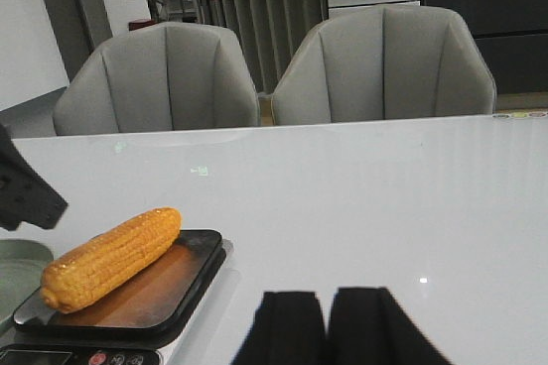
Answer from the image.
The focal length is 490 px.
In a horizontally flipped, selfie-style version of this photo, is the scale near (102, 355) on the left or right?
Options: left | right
right

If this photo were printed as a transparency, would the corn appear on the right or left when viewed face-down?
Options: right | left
right

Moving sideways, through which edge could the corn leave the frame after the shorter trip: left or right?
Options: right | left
left

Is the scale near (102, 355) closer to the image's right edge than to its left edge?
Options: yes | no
no

